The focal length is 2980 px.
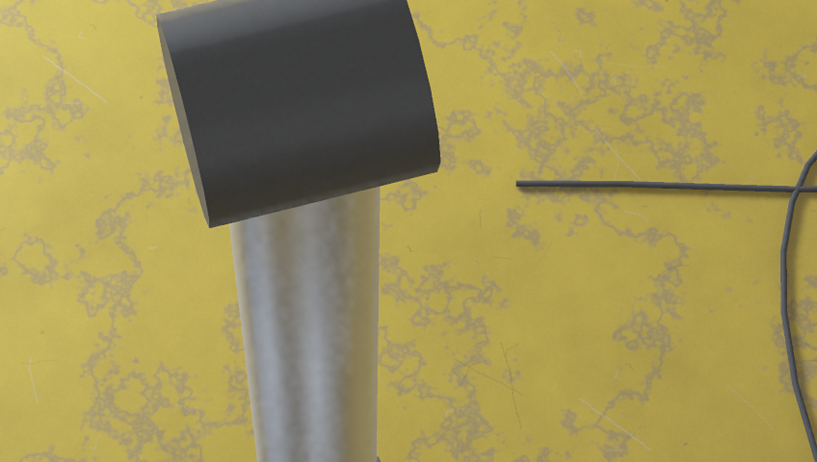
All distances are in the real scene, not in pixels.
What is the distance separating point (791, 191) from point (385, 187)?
0.217 m

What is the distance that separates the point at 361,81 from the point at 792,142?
30.61 inches

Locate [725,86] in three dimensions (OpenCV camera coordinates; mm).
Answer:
(173, -79, 1617)

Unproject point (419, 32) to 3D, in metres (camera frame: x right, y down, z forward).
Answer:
(0.006, -0.109, 1.630)

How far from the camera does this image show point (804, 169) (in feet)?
5.227

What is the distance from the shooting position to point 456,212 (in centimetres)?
158.7

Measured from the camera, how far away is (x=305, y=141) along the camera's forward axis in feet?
2.820

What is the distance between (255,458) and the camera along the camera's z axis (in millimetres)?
1531

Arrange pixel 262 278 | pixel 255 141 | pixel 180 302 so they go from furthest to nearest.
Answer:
pixel 180 302 → pixel 262 278 → pixel 255 141

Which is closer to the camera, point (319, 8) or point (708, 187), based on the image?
point (319, 8)

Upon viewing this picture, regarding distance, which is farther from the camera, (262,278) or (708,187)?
(708,187)

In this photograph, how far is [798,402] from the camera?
5.055ft

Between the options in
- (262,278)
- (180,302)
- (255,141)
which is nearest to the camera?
(255,141)

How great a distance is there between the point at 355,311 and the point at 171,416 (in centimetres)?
53.8

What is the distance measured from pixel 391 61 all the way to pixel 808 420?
0.725 m

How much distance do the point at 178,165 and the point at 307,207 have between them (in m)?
0.698

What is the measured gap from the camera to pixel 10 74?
161.9 centimetres

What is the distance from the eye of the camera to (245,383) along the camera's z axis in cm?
154.7

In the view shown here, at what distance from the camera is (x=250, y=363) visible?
1.090 metres

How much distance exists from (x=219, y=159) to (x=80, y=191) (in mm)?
745

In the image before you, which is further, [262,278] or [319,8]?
[262,278]

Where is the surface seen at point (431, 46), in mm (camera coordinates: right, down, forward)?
(12, -101, 1626)

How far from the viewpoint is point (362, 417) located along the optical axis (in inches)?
44.77
